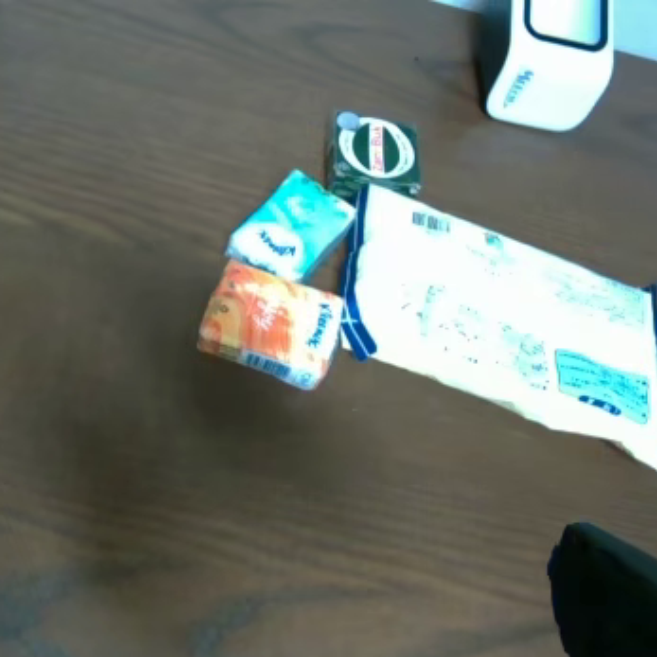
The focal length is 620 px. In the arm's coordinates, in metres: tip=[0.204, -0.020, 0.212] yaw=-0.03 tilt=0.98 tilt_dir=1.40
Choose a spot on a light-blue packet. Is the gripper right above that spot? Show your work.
Light-blue packet: pixel (286, 237)
Spot straight below the gripper: (150, 639)
Offset right in the picture ≈ 0.060 m
Offset up in the picture ≈ 0.217 m
Picture right, in the arm's axes = (cos(yaw), sin(yaw)) = (cos(-0.03), sin(-0.03)) = (1.000, -0.030)
Picture up, in the arm's axes = (-sin(yaw), cos(yaw)) = (0.030, 1.000)
Move = offset right * picture right + offset up * picture up = 0.060 * (1.000, -0.030) + 0.217 * (0.030, 1.000) = (0.067, 0.215) m
Target = tip + move = (0.204, -0.020) + (0.067, 0.215) = (0.271, 0.195) m
Length of the move = sqrt(0.067^2 + 0.215^2) = 0.225 m
Lined up (within 0.02 m)? 0.225 >= 0.02, so no
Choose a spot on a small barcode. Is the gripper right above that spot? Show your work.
Small barcode: pixel (428, 220)
Spot straight below the gripper: (150, 639)
Offset right in the picture ≈ 0.149 m
Offset up in the picture ≈ 0.237 m
Picture right, in the arm's axes = (cos(yaw), sin(yaw)) = (cos(-0.03), sin(-0.03)) = (1.000, -0.030)
Picture up, in the arm's axes = (-sin(yaw), cos(yaw)) = (0.030, 1.000)
Move = offset right * picture right + offset up * picture up = 0.149 * (1.000, -0.030) + 0.237 * (0.030, 1.000) = (0.156, 0.233) m
Target = tip + move = (0.204, -0.020) + (0.156, 0.233) = (0.360, 0.213) m
Length of the move = sqrt(0.156^2 + 0.233^2) = 0.280 m
Lined up (within 0.02 m)? 0.280 >= 0.02, so no
